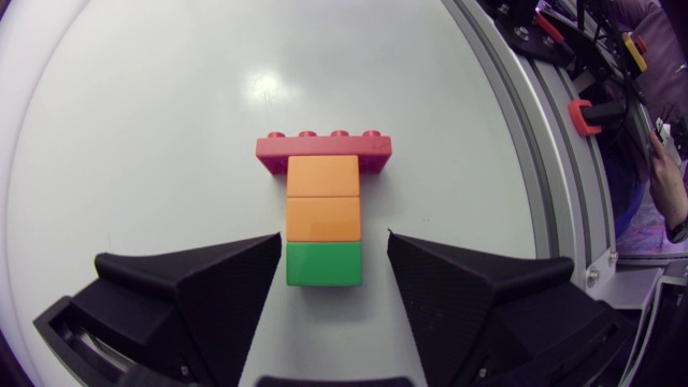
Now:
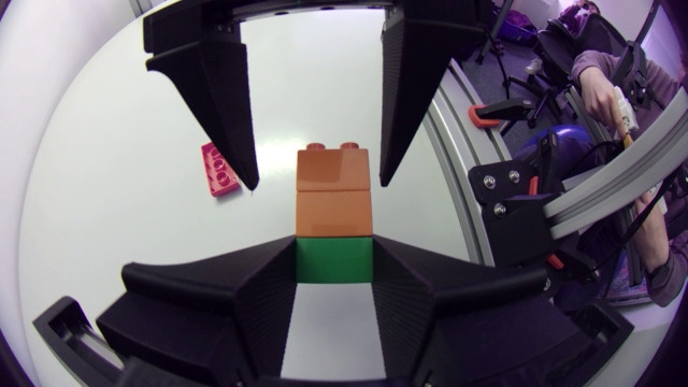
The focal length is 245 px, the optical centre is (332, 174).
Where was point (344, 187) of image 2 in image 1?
moved
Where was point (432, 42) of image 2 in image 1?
moved
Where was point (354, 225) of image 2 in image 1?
moved
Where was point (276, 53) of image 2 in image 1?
out of view
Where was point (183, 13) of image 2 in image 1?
moved
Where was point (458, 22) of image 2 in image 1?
moved
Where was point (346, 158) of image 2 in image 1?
moved
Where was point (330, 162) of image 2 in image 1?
moved
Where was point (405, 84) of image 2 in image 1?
moved
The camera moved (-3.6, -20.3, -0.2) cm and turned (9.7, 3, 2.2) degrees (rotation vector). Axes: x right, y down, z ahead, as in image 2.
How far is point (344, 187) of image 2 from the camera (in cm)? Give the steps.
Same point in image 1: it moved, so can't triangulate
Estimated depth ≈ 10.6 cm
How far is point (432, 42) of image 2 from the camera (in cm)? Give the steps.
Same point in image 1: it moved, so can't triangulate
Estimated depth ≈ 7.0 cm
